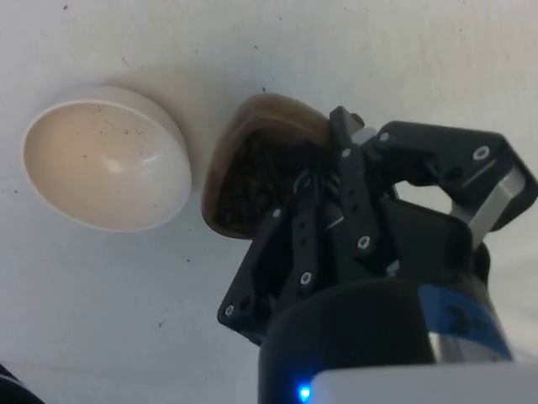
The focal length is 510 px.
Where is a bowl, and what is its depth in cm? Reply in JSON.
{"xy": [104, 159], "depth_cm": 42.0}
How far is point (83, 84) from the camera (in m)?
0.38
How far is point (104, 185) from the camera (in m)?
0.42
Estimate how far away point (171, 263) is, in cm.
51.8
